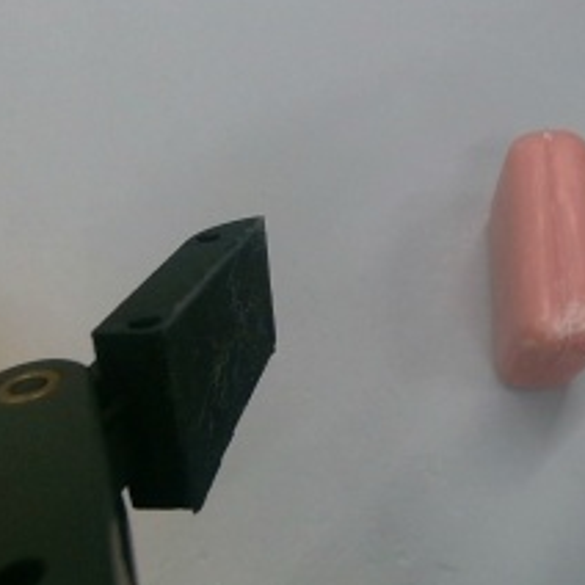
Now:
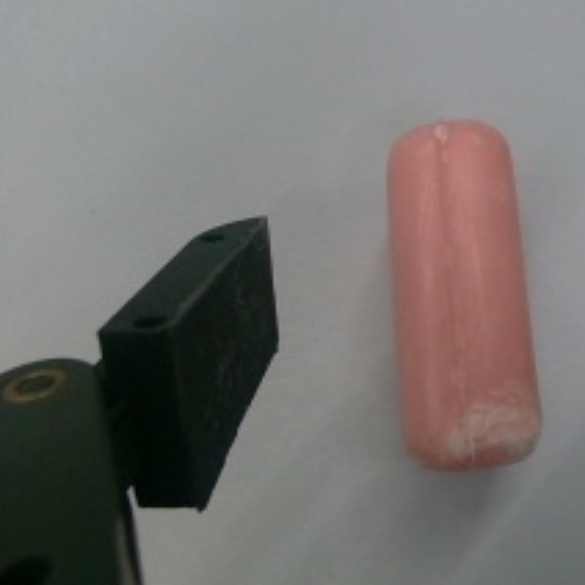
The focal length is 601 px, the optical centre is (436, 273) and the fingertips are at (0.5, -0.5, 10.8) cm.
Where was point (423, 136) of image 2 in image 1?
[535, 137]
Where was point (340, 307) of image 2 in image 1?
[446, 277]
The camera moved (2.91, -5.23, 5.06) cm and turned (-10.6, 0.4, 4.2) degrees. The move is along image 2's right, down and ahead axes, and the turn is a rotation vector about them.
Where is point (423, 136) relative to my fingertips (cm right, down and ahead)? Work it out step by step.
Same point in image 1: (535, 137)
Lens distortion: small
With the camera's turn undone = (535, 137) rotated by (10.6, -0.4, -4.2) degrees = (522, 6)
Shift in y = 6 - 136 = -130 px
Pixels from centre = 6 - 273 = -267 px
Depth = (focal length · move down - pixels from centre · move ahead) / shift = (601 · (-5.23) - (-267) · 5.06) / (-130) = (-3143.23 - (-1351.02)) / (-130) = -1792.21 / (-130) = 13.8 cm
Right of the camera = (x - centre x) · depth / focal length = (423 - 436) · 13.8 / 601 = -0.3 cm
Down from the camera = (y - centre y) · depth / focal length = (136 - 273) · 13.8 / 601 = -3.1 cm
From the fingertips = (right, down, depth) - fingertips = (-0.3, -3.1, 13.8) - (0.5, -0.5, 10.8) = (-0.8, -2.6, 3.0) cm
Between the fingers? no
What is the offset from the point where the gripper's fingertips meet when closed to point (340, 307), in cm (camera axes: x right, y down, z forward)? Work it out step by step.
Same point in image 1: (446, 277)
Lens distortion: small
With the camera's turn undone = (446, 277) rotated by (10.6, -0.4, -4.2) degrees = (438, 164)
Shift in y = 164 - 307 = -143 px
Pixels from centre = 164 - 273 = -109 px
Depth = (focal length · move down - pixels from centre · move ahead) / shift = (601 · (-5.23) - (-109) · 5.06) / (-143) = (-3143.23 - (-551.54)) / (-143) = -2591.69 / (-143) = 18.1 cm
Right of the camera = (x - centre x) · depth / focal length = (340 - 436) · 18.1 / 601 = -2.9 cm
Down from the camera = (y - centre y) · depth / focal length = (307 - 273) · 18.1 / 601 = 1.0 cm
From the fingertips = (right, down, depth) - fingertips = (-2.9, 1.0, 18.1) - (0.5, -0.5, 10.8) = (-3.4, 1.5, 7.3) cm
Between the fingers? no
